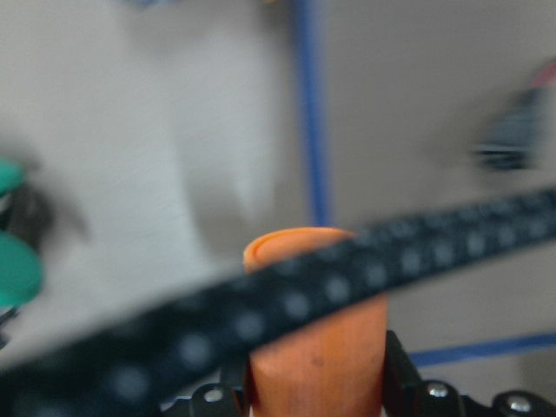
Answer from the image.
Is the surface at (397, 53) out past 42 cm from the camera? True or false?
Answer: False.
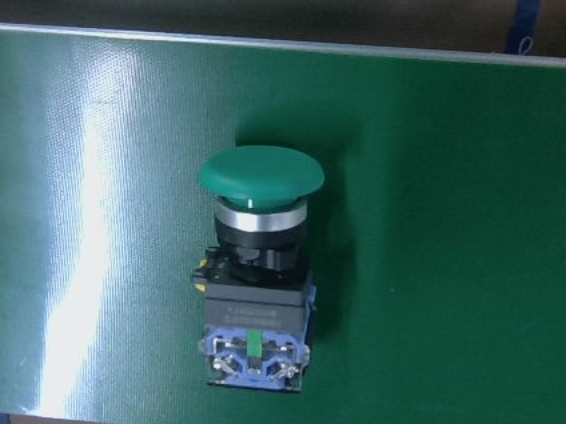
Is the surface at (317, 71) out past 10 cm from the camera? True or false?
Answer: True.
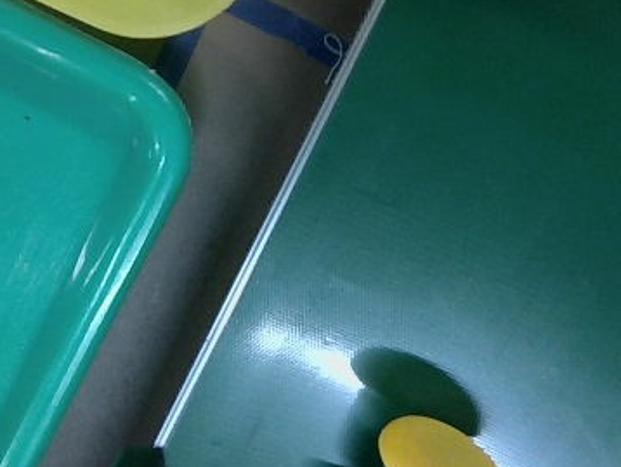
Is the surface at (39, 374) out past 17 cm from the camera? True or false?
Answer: True.
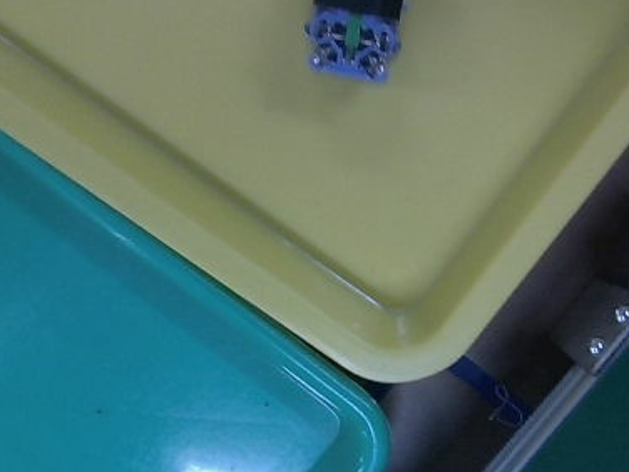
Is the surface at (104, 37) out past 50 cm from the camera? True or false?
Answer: False.
